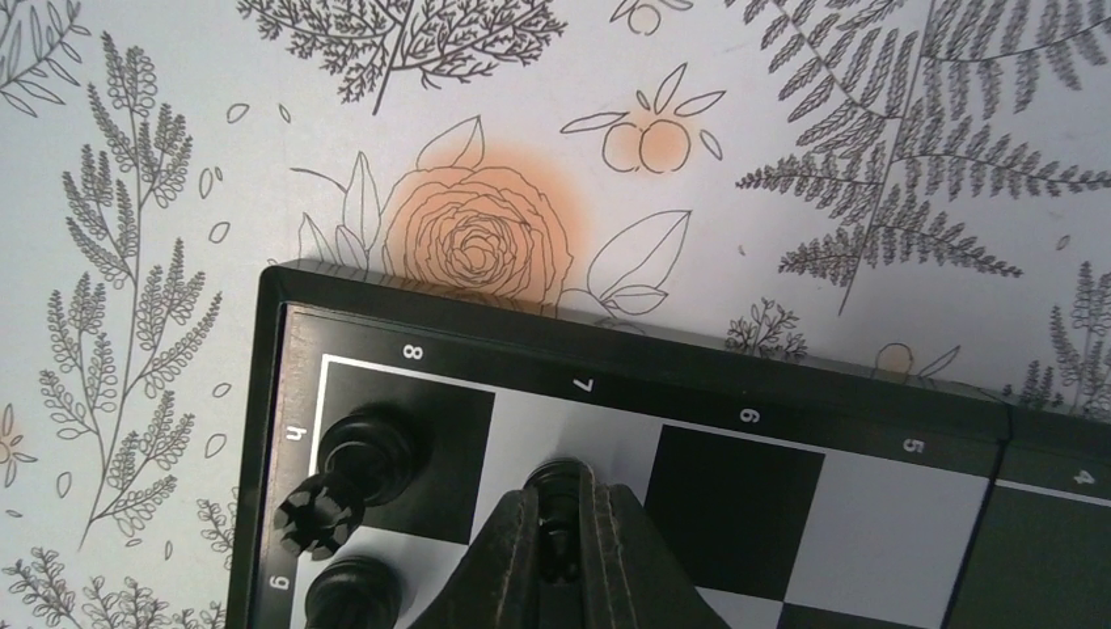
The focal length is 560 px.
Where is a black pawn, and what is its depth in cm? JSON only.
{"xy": [353, 596], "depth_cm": 10.1}
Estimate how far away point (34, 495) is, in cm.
12.7
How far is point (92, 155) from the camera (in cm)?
11.5
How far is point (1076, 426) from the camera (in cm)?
10.5
